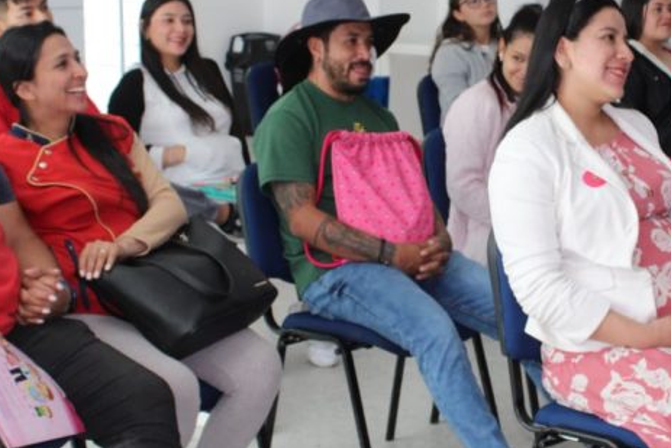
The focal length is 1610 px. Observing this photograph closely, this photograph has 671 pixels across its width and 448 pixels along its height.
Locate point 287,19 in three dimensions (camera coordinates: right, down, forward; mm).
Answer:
(-375, -1609, 12733)

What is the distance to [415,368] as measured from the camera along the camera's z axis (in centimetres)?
532

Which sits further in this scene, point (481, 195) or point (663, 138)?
point (663, 138)

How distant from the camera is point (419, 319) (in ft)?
12.7

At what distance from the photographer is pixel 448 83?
6.51 meters

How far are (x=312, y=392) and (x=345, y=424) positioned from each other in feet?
1.13

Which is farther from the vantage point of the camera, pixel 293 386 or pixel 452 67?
pixel 452 67

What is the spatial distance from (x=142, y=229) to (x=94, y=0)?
12865mm

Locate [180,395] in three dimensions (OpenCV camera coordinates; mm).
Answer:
(-328, 364, 3509)

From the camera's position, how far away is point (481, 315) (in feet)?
13.7

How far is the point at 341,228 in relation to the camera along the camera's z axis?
402cm

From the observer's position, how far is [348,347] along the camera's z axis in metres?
4.02

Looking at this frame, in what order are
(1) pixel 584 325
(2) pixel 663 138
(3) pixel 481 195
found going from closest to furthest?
(1) pixel 584 325 → (3) pixel 481 195 → (2) pixel 663 138

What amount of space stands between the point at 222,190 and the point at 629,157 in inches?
95.2

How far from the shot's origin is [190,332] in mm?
3555

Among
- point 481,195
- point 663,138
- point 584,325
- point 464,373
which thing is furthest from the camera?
point 663,138

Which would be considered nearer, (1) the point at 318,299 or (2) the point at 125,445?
(2) the point at 125,445

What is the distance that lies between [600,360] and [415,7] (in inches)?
343

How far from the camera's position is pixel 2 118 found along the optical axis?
390cm

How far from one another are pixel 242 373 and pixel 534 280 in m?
0.80

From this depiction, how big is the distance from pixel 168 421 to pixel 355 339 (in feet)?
2.60

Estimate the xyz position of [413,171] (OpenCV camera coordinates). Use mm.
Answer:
(205, -136, 4221)

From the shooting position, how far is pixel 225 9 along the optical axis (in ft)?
41.5
